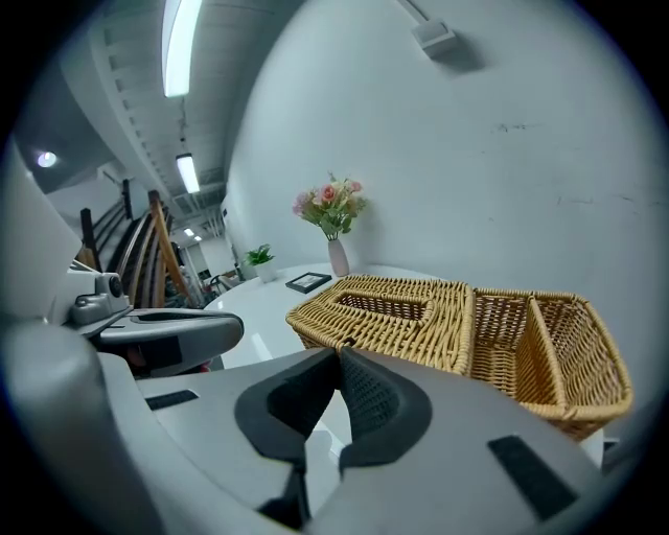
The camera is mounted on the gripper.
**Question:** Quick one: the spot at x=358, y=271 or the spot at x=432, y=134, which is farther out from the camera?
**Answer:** The spot at x=358, y=271

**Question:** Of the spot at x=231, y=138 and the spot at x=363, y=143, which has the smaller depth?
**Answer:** The spot at x=363, y=143

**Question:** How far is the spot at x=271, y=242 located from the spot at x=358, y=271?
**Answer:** 44.3 in

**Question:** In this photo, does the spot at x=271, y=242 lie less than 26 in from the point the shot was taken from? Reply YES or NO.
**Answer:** NO

